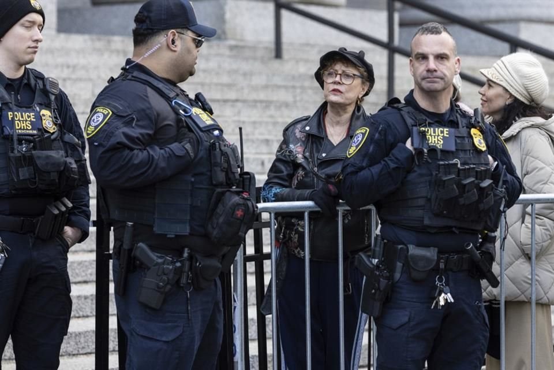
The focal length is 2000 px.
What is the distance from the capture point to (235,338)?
905cm

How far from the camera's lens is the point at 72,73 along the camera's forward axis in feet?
53.4

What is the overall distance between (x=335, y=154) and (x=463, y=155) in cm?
129

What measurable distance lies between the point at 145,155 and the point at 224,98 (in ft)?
32.1

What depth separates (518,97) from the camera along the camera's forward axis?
33.3 feet

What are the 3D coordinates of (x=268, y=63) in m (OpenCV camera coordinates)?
(-0.09, -1.16, 19.20)

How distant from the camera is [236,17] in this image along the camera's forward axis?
2053 centimetres

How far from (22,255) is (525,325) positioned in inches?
116

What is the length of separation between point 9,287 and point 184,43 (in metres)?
1.25

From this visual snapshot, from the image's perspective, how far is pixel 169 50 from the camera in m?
7.81

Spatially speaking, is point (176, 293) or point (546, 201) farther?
point (546, 201)

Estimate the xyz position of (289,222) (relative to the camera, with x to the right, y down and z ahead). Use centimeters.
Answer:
(6, 18, 956)

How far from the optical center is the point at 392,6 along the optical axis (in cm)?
1822

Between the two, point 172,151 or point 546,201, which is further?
point 546,201

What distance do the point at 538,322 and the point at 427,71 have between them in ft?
6.85

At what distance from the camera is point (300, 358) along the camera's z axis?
31.6 ft

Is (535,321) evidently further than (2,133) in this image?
Yes

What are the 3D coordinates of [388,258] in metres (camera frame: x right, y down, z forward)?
(0.46, 0.31, 8.36)

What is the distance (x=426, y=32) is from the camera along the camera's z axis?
8.58m

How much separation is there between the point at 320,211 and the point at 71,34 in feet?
30.0

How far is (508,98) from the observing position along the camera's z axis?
33.6 ft
